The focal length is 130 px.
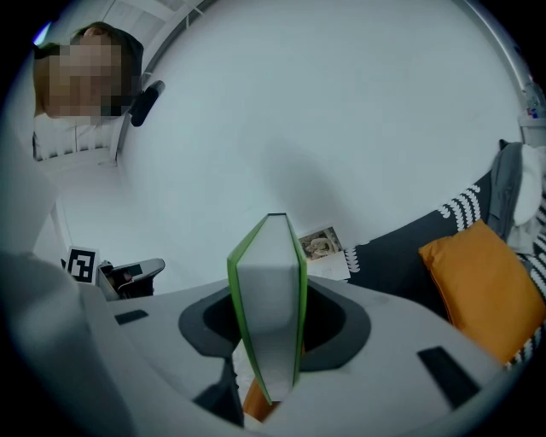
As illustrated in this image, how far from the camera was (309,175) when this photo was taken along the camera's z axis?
1.599ft

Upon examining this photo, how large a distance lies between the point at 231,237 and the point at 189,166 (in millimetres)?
511

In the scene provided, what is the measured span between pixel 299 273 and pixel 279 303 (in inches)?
0.99

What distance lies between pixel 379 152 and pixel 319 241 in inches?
16.82

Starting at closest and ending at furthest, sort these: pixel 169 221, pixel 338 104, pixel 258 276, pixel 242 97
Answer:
pixel 258 276 → pixel 338 104 → pixel 242 97 → pixel 169 221

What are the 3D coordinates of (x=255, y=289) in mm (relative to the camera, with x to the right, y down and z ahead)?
(-12, 46, 73)

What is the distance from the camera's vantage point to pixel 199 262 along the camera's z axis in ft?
3.149

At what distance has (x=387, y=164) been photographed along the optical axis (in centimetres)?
37.0

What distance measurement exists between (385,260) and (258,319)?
1.911 ft

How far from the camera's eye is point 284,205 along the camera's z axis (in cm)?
56.2

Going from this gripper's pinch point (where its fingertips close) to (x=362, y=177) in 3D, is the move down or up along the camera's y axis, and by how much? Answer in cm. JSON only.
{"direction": "up", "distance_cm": 19.5}

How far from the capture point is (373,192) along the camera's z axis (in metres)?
0.422

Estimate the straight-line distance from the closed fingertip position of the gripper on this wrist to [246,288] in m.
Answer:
0.036

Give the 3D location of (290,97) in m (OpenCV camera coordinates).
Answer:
(0.063, -0.469, 0.404)

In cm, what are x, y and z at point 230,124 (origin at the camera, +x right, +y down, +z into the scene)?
(-20.8, -43.3, 51.7)

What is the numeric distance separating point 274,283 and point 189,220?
3.168ft

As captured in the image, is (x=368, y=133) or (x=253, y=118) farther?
(x=253, y=118)

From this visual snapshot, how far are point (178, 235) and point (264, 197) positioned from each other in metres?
0.890

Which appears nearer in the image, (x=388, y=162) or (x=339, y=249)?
(x=388, y=162)

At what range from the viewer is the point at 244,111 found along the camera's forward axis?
18.80 inches

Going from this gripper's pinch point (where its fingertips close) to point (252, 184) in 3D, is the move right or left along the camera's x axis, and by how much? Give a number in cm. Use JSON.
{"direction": "left", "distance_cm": 9.3}

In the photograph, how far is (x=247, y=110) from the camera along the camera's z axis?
47.2cm

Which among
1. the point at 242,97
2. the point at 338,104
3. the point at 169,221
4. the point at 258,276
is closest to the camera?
the point at 258,276

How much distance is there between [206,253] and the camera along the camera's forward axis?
2.858 feet

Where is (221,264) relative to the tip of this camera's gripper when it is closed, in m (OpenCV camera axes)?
(-0.377, 0.298, 0.749)

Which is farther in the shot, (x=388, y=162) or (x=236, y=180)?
(x=236, y=180)

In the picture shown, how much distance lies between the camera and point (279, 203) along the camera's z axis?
1.861 feet
